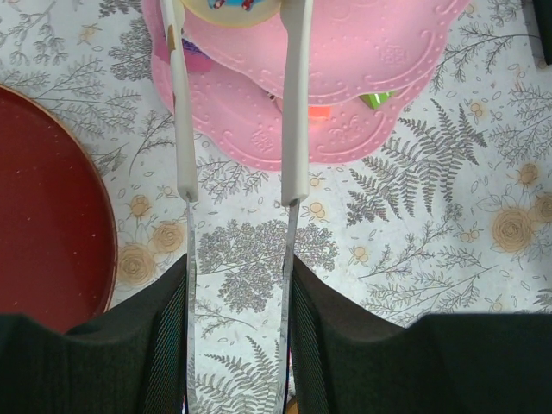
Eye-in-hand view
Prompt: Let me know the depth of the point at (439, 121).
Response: I'd say 36.7 centimeters.

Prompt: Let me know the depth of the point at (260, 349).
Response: I'd say 35.2 centimeters.

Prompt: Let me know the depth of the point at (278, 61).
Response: I'd say 23.2 centimeters.

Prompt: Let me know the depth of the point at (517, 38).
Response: I'd say 37.4 centimeters.

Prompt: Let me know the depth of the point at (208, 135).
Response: I'd say 32.1 centimeters.

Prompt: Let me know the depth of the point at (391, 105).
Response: I'd say 34.6 centimeters.

